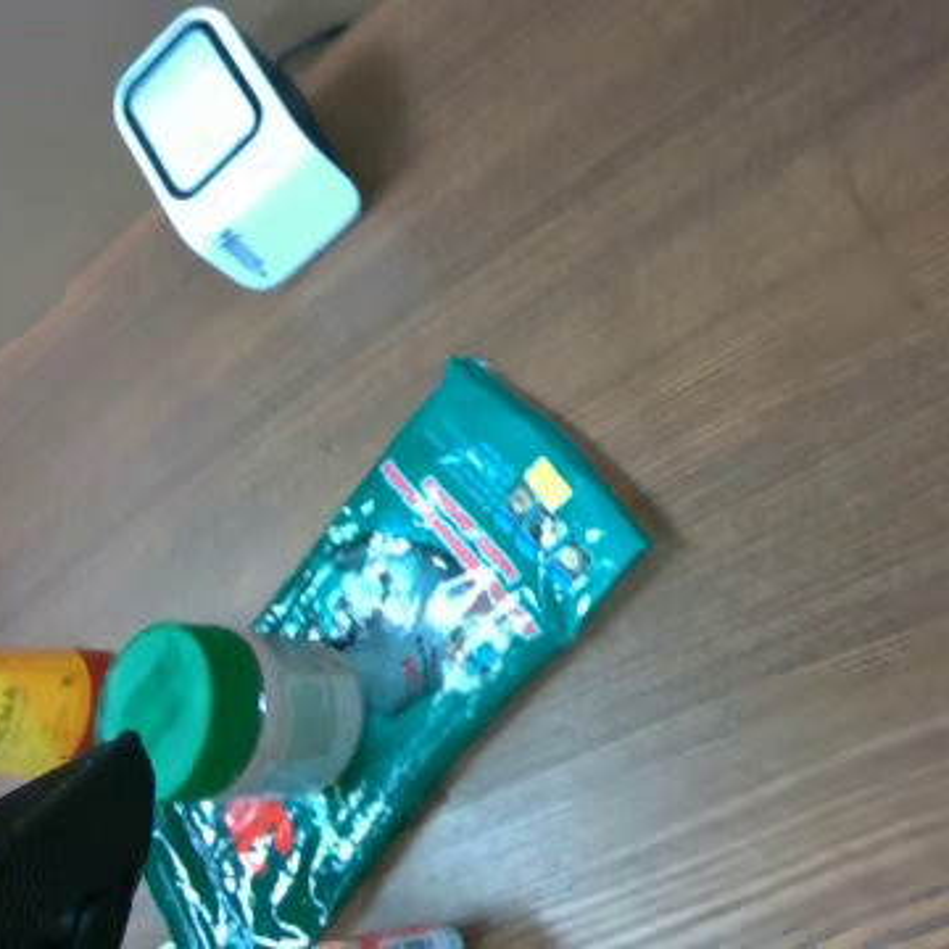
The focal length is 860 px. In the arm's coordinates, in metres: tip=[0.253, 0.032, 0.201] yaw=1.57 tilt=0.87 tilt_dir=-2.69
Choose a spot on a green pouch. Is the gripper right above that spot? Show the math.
Green pouch: at (481, 544)
Spot straight below the gripper: (874, 772)
Gap right in the image: about -0.143 m
Gap up in the image: about 0.089 m
Image right, in the arm's axes = (cos(yaw), sin(yaw)) = (cos(1.57), sin(1.57)) = (0.001, 1.000)
Image up, in the arm's axes = (-sin(yaw), cos(yaw)) = (-1.000, 0.001)
Move = gap right * image right + gap up * image up = -0.143 * (0.001, 1.000) + 0.089 * (-1.000, 0.001) = (-0.089, -0.143) m
Goal = tip + move = (0.253, 0.032) + (-0.089, -0.143) = (0.164, -0.111) m
Distance to move = sqrt((-0.089)^2 + (-0.143)^2) = 0.168 m
Lined up (within 0.02 m)? 0.168 >= 0.02, so no
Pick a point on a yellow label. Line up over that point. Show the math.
Yellow label: at (1, 713)
Spot straight below the gripper: (874, 772)
Gap right in the image: about -0.349 m
Gap up in the image: about 0.022 m
Image right, in the arm's axes = (cos(yaw), sin(yaw)) = (cos(1.57), sin(1.57)) = (0.001, 1.000)
Image up, in the arm's axes = (-sin(yaw), cos(yaw)) = (-1.000, 0.001)
Move = gap right * image right + gap up * image up = -0.349 * (0.001, 1.000) + 0.022 * (-1.000, 0.001) = (-0.022, -0.349) m
Goal = tip + move = (0.253, 0.032) + (-0.022, -0.349) = (0.231, -0.317) m
Distance to move = sqrt((-0.022)^2 + (-0.349)^2) = 0.350 m
Already lined up (within 0.02 m)? 0.350 >= 0.02, so no
